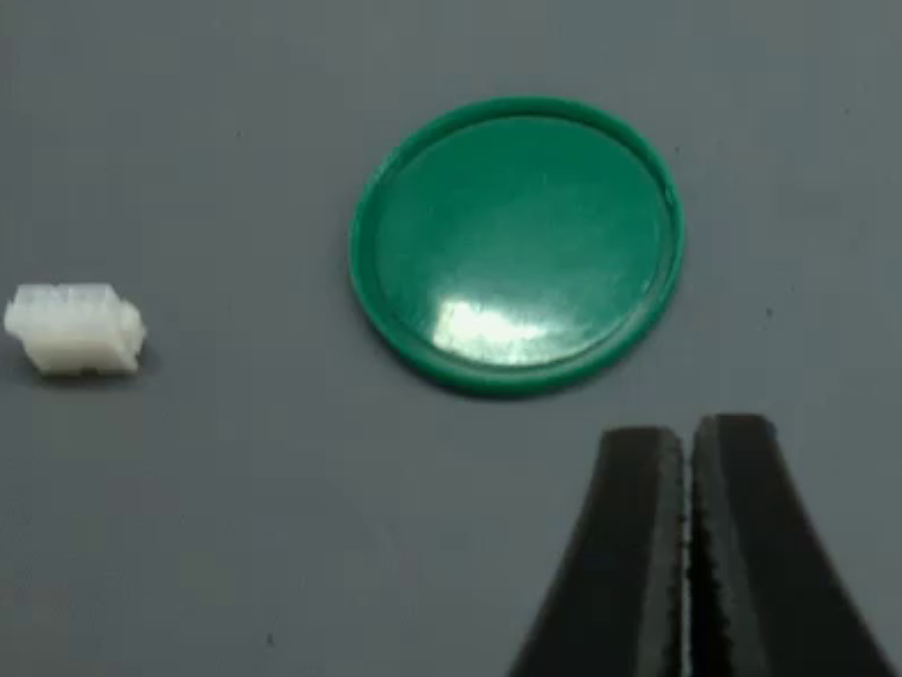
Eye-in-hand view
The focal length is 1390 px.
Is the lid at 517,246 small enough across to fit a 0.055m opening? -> Nope
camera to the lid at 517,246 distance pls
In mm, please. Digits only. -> 358
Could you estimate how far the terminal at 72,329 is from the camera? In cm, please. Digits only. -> 33.3
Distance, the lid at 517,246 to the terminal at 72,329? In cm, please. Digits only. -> 10.8
